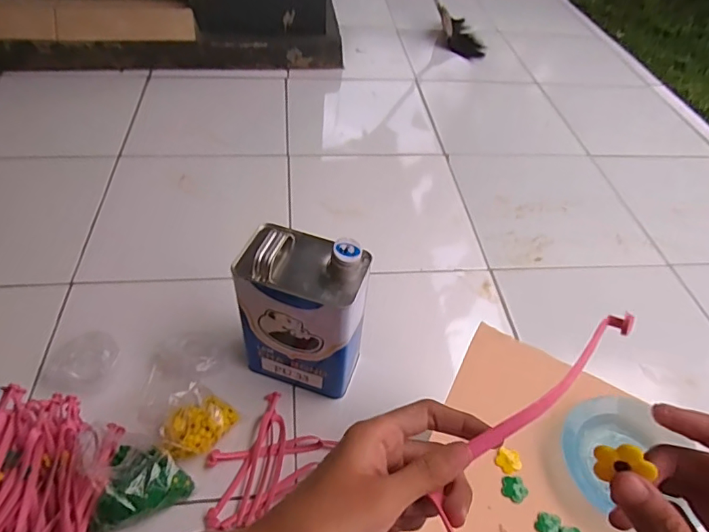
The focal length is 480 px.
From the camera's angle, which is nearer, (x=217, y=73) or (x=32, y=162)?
(x=32, y=162)

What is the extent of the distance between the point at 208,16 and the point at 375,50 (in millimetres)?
530

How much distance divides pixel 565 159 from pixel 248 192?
2.595ft

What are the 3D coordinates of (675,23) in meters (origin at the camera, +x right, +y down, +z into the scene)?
(1.518, -1.149, 2.294)

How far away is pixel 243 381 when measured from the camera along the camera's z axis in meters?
0.757

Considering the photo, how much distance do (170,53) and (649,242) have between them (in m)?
1.297

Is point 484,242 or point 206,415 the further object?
point 484,242

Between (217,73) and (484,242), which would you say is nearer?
(484,242)

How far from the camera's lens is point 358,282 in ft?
2.039

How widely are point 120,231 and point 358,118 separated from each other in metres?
0.852

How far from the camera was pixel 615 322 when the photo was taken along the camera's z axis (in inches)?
11.41

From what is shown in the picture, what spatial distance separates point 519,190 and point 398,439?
982mm

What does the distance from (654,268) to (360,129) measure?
0.928 meters

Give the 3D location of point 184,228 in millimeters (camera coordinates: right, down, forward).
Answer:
(-343, -76, 978)

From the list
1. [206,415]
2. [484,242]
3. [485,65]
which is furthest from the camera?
[485,65]

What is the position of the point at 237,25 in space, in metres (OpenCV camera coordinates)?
(-0.328, -0.675, 1.359)

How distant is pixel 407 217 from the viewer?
3.437 feet

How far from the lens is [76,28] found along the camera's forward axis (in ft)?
4.236

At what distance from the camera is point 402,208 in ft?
3.490

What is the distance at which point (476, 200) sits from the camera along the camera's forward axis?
109.2 centimetres

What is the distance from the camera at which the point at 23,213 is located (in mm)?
1094

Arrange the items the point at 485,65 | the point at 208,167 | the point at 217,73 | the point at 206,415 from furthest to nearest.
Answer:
1. the point at 485,65
2. the point at 217,73
3. the point at 208,167
4. the point at 206,415

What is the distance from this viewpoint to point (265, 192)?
1065 mm
